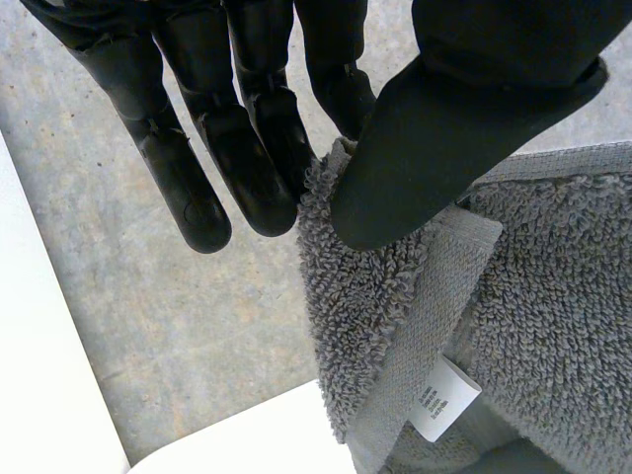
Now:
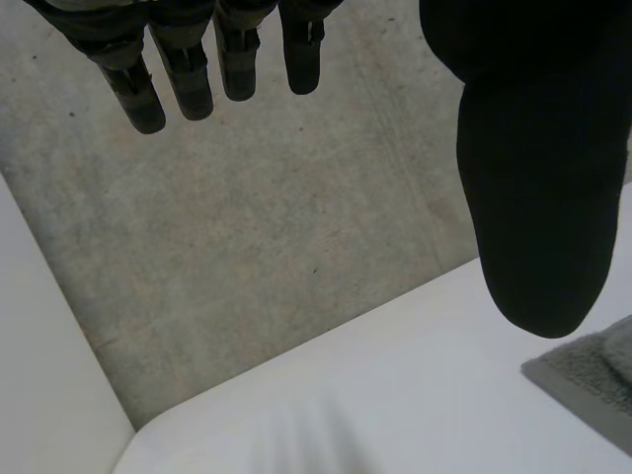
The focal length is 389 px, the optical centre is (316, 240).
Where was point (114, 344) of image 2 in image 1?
[118, 377]
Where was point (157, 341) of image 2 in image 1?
[158, 376]
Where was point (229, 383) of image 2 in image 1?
[224, 422]
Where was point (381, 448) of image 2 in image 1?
out of view
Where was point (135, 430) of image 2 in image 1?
[131, 465]
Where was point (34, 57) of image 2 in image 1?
[72, 115]
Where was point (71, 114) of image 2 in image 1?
[99, 164]
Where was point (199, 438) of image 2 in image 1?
out of view
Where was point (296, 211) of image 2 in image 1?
[297, 257]
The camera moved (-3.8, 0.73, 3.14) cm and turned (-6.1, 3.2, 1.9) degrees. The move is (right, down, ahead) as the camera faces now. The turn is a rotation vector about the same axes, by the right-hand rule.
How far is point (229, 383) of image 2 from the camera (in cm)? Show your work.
Match in image 1: (224, 422)
Lens distortion: small
With the camera's turn undone = (224, 422) rotated by (6.1, -3.2, -1.9) degrees = (210, 379)
Disparity in x = 210 − 229 = -19 px
Pixels from centre = 210 − 316 = -106 px
Depth = (focal length × move right − pixels from centre × move ahead) ÷ disparity = (389 × (-3.8) − (-106) × 3.14) ÷ (-19) = (-1478.2 − (-332.84)) ÷ (-19) = -1145.36 ÷ (-19) = 60.3 cm
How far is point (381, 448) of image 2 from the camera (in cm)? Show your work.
Match in image 1: out of view, so can't triangulate
Depth by eye ≈ 33.1 cm
